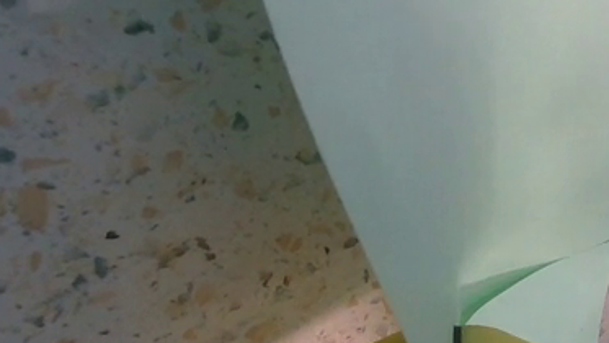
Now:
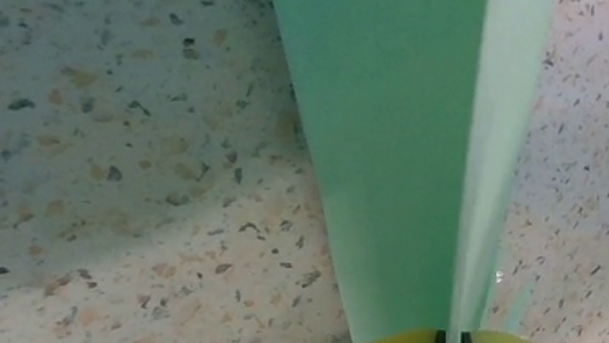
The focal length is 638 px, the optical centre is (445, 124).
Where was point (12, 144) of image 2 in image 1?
[127, 78]
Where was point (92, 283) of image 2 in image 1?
[210, 254]
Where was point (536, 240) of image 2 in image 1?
out of view
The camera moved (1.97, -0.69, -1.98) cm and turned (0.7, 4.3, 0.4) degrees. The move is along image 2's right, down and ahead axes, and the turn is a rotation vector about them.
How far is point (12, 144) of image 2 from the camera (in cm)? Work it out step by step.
In image 1: (127, 78)
Lens distortion: too large to triangulate
Depth by eye ≈ 8.9 cm
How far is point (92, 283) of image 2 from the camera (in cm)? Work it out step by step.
In image 1: (210, 254)
Lens distortion: small
With the camera's turn undone = (210, 254) rotated by (-0.7, -4.3, -0.4) degrees = (154, 268)
Shift in x = 154 − 92 = 62 px
Pixels from centre = 154 − 445 = -291 px
Depth = (focal length × move right − pixels from centre × move ahead) ÷ shift = (638 × 1.97 − (-291) × (-1.98)) ÷ 62 = (1256.86 − 576.18) ÷ 62 = 680.68 ÷ 62 = 11.0 cm
